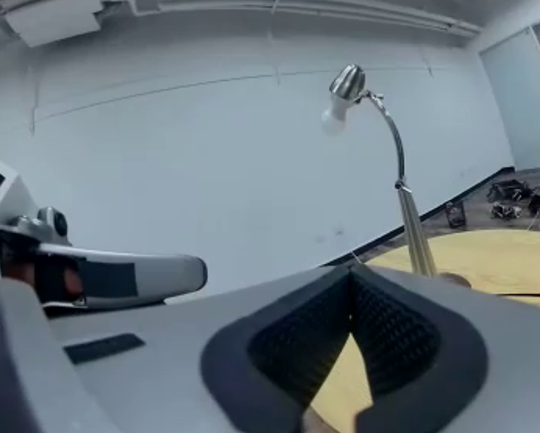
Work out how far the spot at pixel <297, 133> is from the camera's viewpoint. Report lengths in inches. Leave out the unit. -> 95.1
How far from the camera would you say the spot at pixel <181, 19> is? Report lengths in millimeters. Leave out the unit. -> 2164
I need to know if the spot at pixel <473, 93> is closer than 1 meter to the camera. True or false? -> false
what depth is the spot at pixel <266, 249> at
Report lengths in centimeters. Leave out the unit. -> 245.2
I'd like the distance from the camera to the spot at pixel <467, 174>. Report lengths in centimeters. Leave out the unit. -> 276.5
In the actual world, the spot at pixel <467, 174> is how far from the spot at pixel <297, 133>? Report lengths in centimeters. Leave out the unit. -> 278.2
